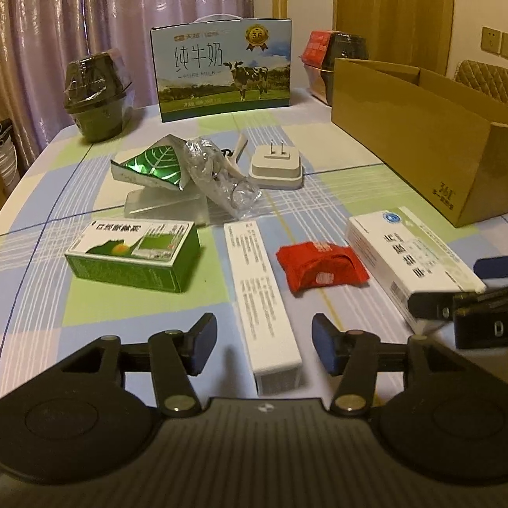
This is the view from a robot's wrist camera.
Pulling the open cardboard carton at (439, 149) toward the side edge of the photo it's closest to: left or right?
Right
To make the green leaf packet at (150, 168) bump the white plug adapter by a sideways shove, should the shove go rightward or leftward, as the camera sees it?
Rightward
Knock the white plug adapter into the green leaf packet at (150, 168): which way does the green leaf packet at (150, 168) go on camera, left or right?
Left
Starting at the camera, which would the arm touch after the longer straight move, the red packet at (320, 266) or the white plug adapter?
The white plug adapter
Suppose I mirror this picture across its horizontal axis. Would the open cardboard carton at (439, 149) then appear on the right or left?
Right
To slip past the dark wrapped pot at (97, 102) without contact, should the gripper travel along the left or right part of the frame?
Right
